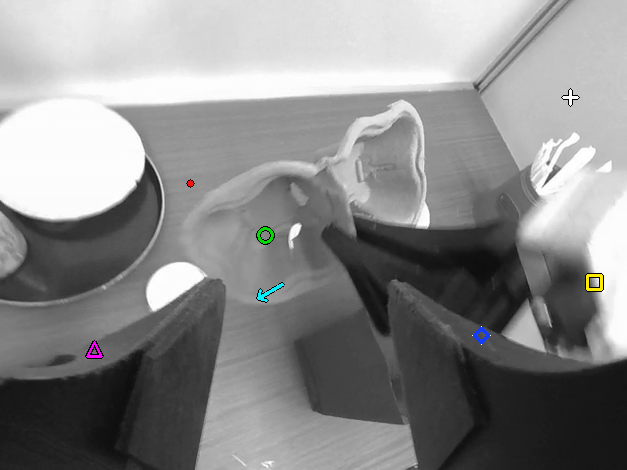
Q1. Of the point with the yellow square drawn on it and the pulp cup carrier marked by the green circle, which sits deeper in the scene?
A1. The pulp cup carrier marked by the green circle.

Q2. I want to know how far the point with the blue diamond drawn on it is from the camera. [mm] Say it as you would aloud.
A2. Eighty-nine millimetres.

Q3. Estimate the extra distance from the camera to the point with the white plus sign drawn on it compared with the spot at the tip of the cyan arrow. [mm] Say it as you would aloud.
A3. Five hundred forty-nine millimetres.

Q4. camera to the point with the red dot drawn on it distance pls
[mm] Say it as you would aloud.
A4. Six hundred fifty-four millimetres.

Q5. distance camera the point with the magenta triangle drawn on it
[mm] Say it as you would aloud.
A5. Eighty millimetres.

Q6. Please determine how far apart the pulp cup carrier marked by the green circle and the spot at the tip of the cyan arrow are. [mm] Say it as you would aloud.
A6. Forty-seven millimetres.

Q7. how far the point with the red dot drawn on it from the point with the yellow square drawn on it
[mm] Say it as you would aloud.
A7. Six hundred twenty-six millimetres.

